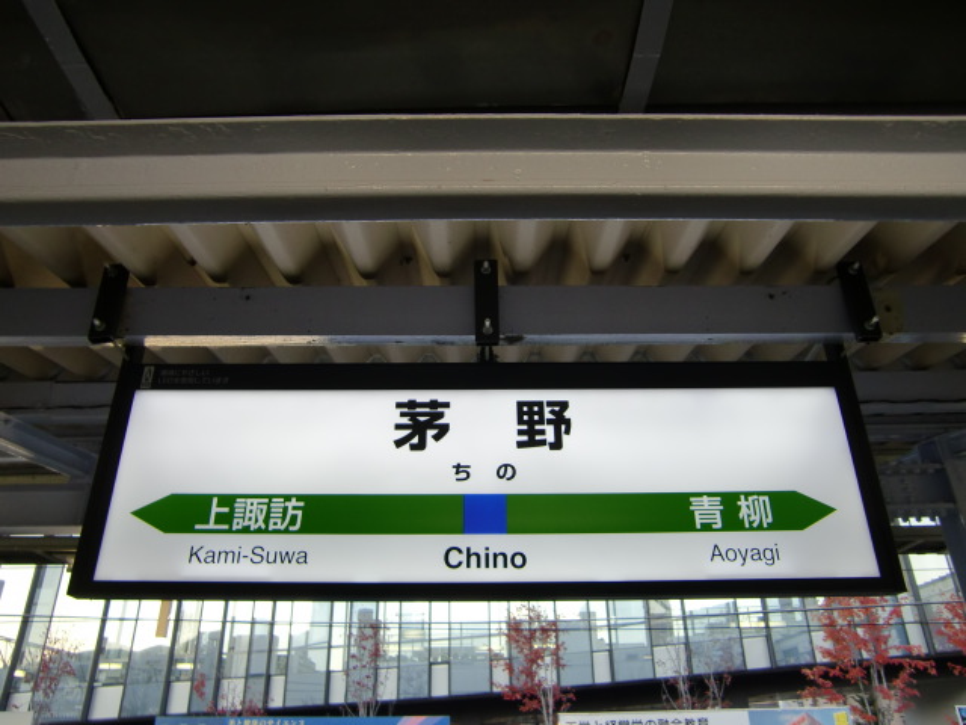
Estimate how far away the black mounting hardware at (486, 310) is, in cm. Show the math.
Edges: (485, 258), (487, 362)
Actual span ≈ 26.3 cm
Span in pixels = sqrt((487 - 485)^2 + (362 - 258)^2) = 104 px
Focal length ≈ 780 px
Depth = focal length * actual span / span in pixels = 780 * 26.3 / 104 = 197.2 cm
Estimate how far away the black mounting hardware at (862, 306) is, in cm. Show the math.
Edges: (846, 259), (871, 343)
Actual span ≈ 22.1 cm
Span in pixels = sqrt((871 - 846)^2 + (343 - 259)^2) = 88 px
Depth = focal length * actual span / span in pixels = 780 * 22.1 / 88 = 195.9 cm
